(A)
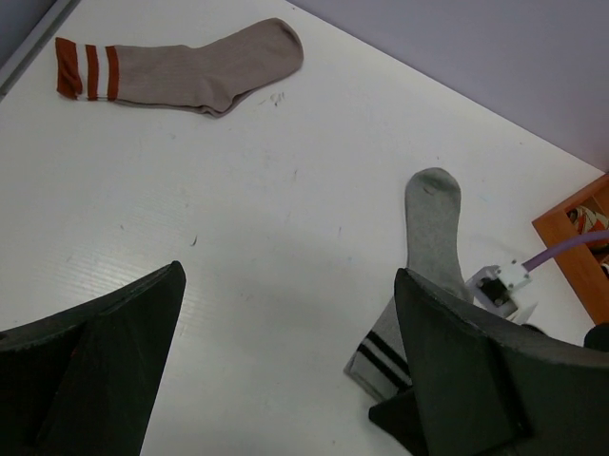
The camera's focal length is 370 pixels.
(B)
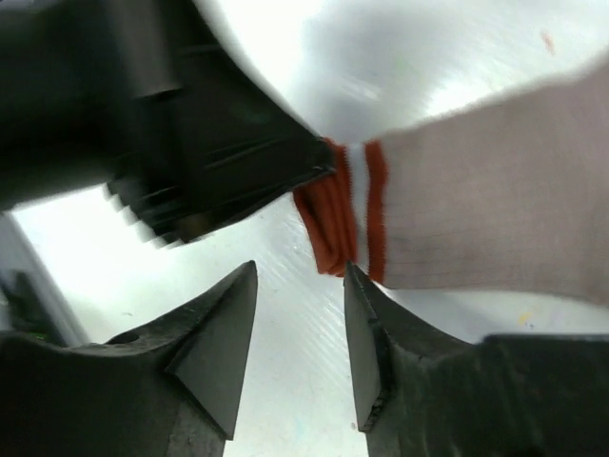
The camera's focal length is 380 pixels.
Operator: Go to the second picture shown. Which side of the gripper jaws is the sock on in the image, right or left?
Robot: Right.
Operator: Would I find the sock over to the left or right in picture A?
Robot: Left.
